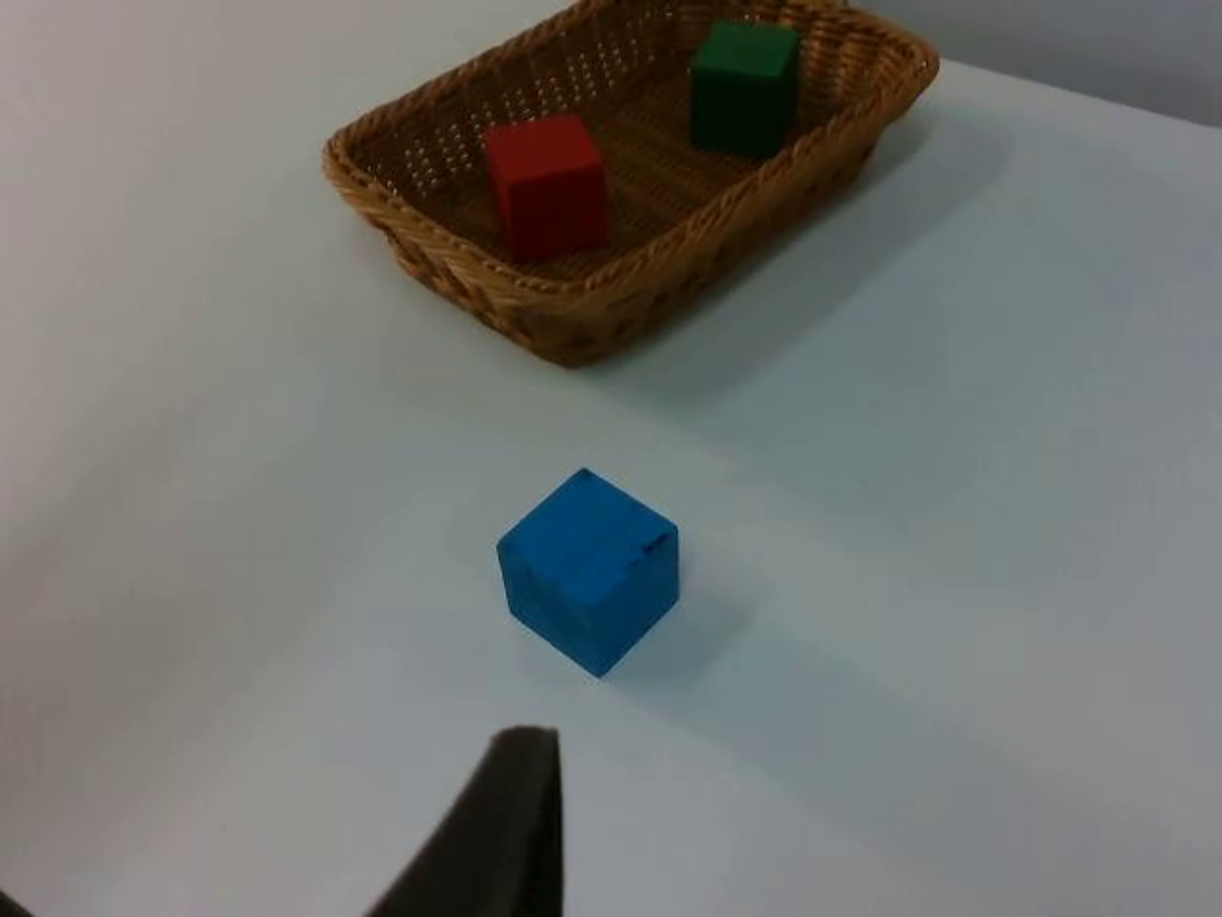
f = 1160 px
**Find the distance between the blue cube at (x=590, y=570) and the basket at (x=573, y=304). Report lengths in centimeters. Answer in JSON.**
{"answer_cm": 13.0}

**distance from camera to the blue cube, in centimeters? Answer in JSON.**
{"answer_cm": 42.0}

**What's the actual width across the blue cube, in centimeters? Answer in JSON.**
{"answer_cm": 6.7}

